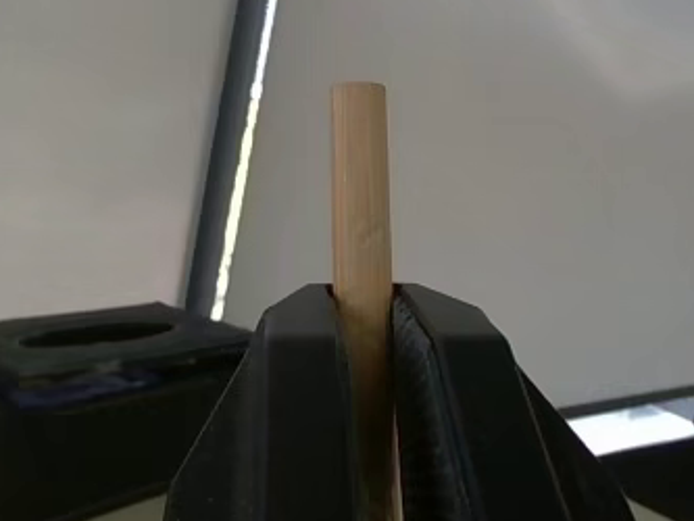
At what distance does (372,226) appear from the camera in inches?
3.86

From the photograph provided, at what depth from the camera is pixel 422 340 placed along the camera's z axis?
0.266ft

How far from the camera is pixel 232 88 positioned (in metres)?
0.897

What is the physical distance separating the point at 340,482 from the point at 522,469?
0.015 m

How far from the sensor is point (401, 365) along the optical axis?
0.087m

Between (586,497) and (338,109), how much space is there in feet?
0.183

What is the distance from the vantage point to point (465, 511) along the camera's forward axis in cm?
6.3

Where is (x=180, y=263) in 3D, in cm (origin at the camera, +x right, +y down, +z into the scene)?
(-18.7, 0.3, 92.1)

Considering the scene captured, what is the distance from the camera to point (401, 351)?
0.088m

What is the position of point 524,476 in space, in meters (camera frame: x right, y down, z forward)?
(0.014, 0.017, 0.065)

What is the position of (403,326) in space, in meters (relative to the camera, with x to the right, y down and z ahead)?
(0.006, 0.007, 0.090)

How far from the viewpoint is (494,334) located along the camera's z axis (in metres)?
0.080

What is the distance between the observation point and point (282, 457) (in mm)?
64

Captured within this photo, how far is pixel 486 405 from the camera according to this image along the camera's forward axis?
7.1 centimetres
